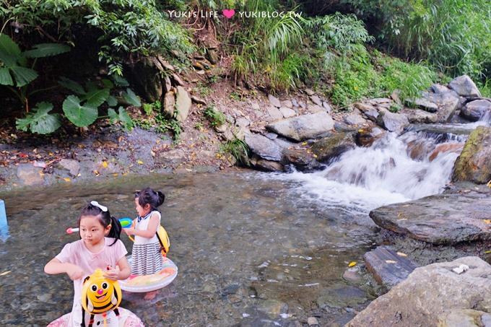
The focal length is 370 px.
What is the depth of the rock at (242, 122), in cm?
773.4
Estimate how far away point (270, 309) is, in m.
2.678
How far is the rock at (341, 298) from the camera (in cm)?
282.0
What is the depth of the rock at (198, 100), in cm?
759.8
